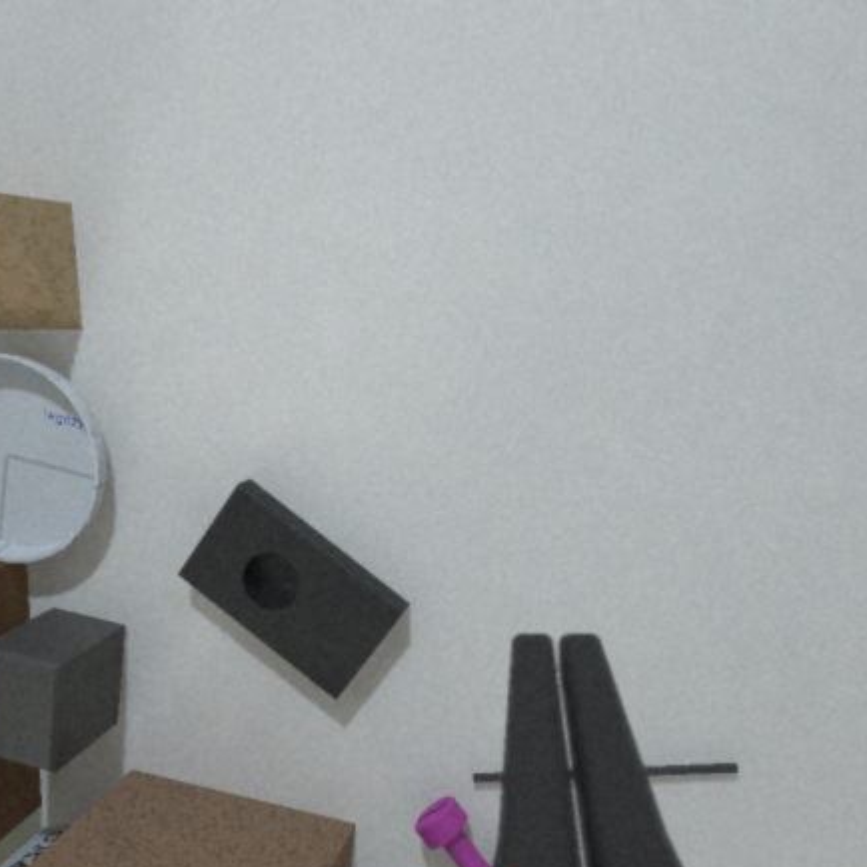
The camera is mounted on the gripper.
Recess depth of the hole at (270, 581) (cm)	0.8
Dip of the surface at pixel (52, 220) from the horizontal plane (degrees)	90
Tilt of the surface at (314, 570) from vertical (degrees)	90
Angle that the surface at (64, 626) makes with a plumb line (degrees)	0
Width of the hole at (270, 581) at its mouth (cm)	1.8
